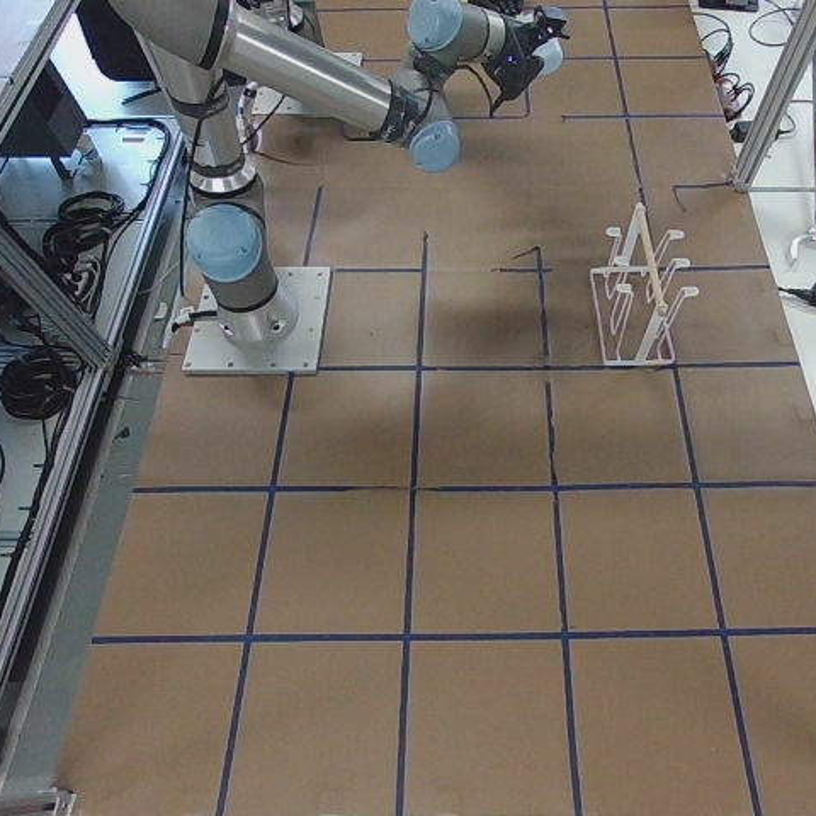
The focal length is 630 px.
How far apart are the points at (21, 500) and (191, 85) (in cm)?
142.1
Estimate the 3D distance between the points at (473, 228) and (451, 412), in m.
0.450
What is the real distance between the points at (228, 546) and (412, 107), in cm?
73.4
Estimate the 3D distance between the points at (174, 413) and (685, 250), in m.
1.056
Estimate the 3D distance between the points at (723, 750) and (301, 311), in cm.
100.8
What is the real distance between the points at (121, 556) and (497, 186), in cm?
104.4
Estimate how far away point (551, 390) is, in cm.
115.1
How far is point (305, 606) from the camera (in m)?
0.969
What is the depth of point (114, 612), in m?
0.965
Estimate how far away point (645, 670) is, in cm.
92.1
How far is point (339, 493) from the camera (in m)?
1.058
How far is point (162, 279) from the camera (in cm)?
232.9
